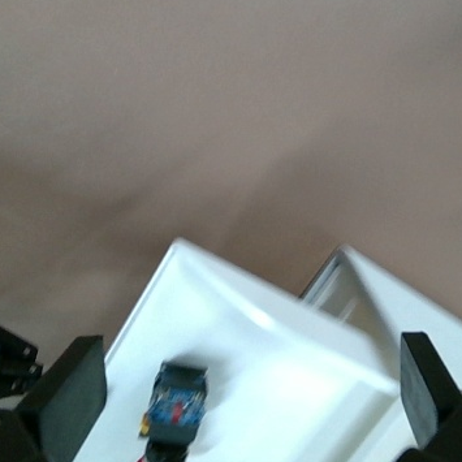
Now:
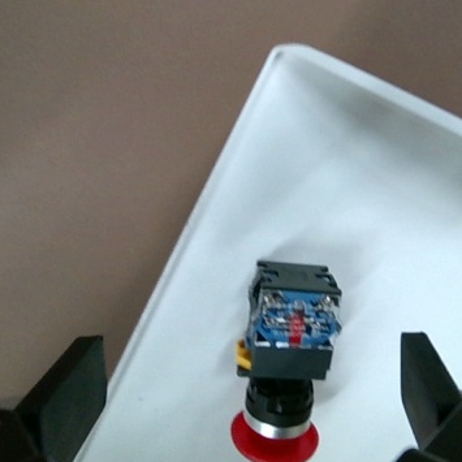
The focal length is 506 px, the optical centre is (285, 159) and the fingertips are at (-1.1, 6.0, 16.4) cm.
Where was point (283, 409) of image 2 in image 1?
[166, 459]
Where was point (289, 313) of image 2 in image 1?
[173, 402]
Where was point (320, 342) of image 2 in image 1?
[190, 420]
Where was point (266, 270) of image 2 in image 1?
[167, 368]
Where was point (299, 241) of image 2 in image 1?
[192, 352]
